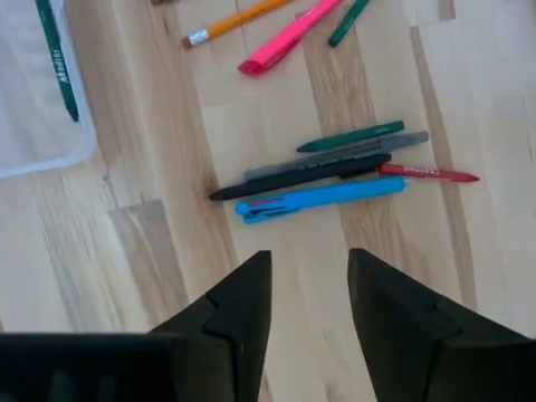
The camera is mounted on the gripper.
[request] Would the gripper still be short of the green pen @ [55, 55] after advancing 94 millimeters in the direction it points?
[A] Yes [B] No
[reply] [A] Yes
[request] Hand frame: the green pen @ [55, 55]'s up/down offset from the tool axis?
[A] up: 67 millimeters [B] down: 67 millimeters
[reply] [A] up: 67 millimeters
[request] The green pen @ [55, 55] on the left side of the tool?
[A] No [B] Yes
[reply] [B] Yes
